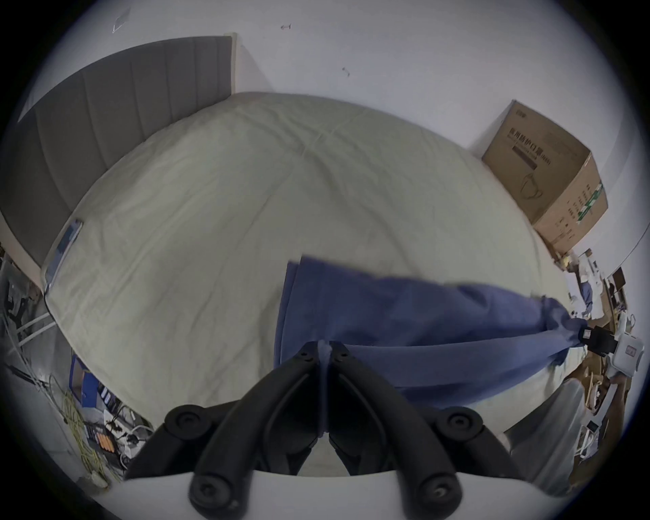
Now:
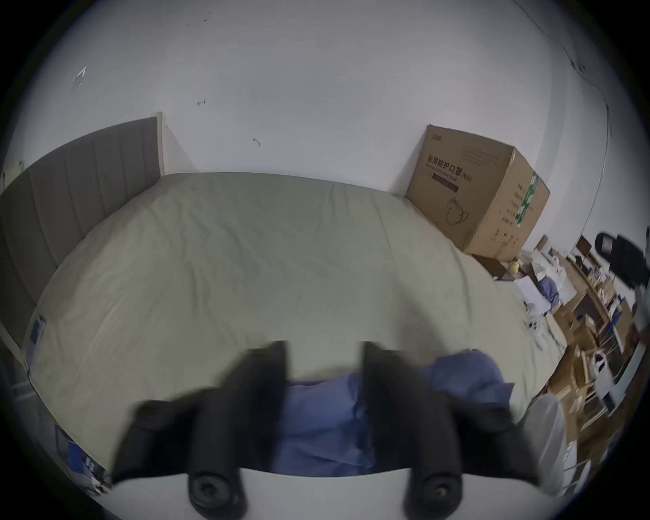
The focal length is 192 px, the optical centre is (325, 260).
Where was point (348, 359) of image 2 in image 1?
[480, 274]
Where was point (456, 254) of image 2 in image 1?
[529, 226]
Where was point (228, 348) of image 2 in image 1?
[383, 239]
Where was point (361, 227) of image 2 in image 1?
[459, 171]
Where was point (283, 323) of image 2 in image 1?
[428, 228]
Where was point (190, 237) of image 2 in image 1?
[300, 136]
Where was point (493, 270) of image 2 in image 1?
[552, 253]
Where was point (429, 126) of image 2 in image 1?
[514, 101]
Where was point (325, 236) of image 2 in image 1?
[434, 167]
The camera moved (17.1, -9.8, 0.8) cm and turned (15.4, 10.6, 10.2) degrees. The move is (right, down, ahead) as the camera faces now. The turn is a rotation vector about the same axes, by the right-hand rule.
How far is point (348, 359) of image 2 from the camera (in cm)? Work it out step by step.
Match in image 1: (480, 274)
Lens distortion: too large to triangulate
Depth by eye ≈ 26.8 cm
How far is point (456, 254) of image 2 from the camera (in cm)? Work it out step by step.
Match in image 1: (529, 226)
Lens distortion: too large to triangulate
Depth by eye ≈ 63.5 cm
